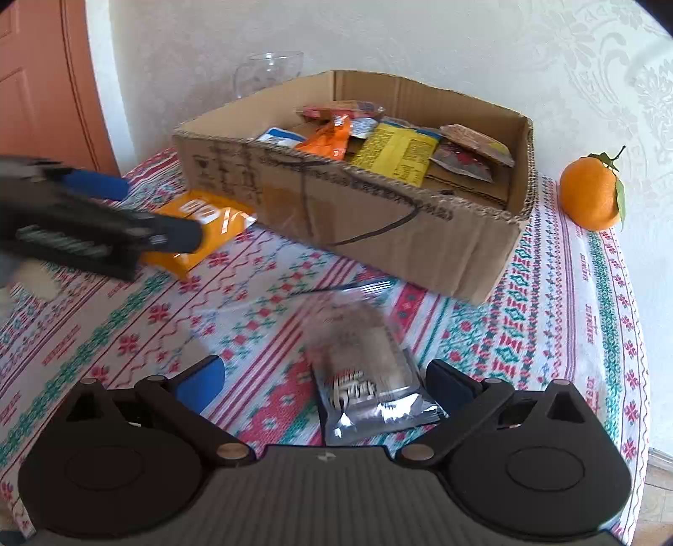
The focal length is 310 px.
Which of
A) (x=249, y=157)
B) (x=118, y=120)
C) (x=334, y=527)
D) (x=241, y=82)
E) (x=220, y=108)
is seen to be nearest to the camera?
(x=334, y=527)

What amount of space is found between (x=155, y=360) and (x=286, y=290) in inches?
3.49

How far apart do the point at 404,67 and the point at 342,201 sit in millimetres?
310

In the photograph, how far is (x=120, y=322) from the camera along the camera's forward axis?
168 mm

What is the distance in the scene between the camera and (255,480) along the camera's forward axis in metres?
0.048

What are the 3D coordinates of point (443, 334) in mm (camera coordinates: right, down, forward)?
(67, 27, 168)

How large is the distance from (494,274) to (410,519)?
0.134 m

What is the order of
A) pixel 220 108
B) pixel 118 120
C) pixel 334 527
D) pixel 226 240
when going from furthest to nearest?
1. pixel 118 120
2. pixel 220 108
3. pixel 226 240
4. pixel 334 527

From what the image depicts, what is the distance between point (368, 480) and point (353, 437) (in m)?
0.077

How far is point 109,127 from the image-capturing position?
2.111ft

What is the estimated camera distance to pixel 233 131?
0.836ft

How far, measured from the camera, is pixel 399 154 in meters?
0.251

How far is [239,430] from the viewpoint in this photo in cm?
13.0

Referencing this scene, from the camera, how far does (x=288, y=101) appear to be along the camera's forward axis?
298mm

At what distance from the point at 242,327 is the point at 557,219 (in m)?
0.319

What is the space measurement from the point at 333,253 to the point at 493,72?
1.052 feet

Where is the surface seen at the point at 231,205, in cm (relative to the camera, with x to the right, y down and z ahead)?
(-6.6, -5.8, 20.8)

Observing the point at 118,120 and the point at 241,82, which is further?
the point at 118,120

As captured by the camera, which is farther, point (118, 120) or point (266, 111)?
point (118, 120)

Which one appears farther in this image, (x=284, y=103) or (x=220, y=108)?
(x=284, y=103)

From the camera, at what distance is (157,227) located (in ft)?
0.414

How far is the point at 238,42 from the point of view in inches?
15.80

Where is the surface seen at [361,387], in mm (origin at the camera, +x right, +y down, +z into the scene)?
(15, 44, 133)
